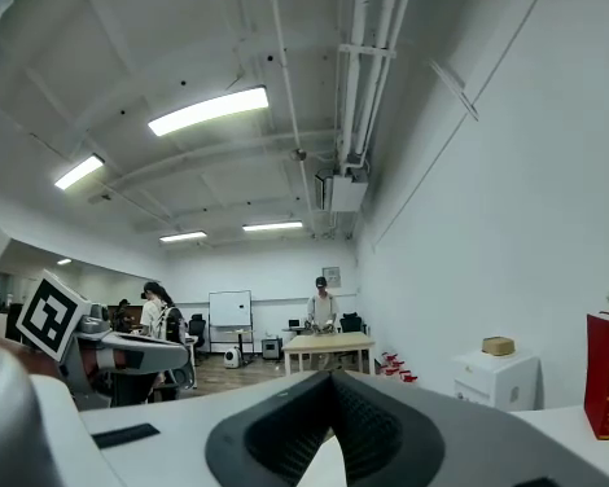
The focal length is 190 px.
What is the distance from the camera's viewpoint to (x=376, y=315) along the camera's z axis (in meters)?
3.184

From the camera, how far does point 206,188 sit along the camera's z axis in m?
3.747

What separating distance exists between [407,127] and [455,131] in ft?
2.794

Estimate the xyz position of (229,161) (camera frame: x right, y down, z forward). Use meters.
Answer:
(-1.155, -1.275, 2.938)

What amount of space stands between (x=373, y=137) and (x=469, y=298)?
2432 millimetres

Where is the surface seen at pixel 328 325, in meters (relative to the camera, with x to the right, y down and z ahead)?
(0.347, 1.247, 2.786)

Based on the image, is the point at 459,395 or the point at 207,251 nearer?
the point at 459,395

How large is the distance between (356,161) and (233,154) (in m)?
1.893

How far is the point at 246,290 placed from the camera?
5.025m

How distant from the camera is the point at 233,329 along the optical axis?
187.05 inches

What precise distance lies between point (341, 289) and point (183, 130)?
4.563 m

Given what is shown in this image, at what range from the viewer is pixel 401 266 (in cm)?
208.9

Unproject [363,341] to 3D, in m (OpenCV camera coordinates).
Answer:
(0.641, 1.083, 1.933)

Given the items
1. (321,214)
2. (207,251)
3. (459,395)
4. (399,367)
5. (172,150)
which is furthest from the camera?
(207,251)

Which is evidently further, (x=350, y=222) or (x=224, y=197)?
(x=350, y=222)

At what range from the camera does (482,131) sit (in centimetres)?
75.7

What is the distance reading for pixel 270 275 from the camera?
5130mm

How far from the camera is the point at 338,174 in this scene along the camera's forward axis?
2.766 m

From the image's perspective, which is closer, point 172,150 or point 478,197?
point 478,197

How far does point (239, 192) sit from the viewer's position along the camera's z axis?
3.955 metres

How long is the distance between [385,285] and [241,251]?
158.50 inches

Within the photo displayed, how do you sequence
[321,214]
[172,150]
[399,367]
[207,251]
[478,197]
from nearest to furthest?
[478,197] < [399,367] < [172,150] < [321,214] < [207,251]

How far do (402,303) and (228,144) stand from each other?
323.6cm
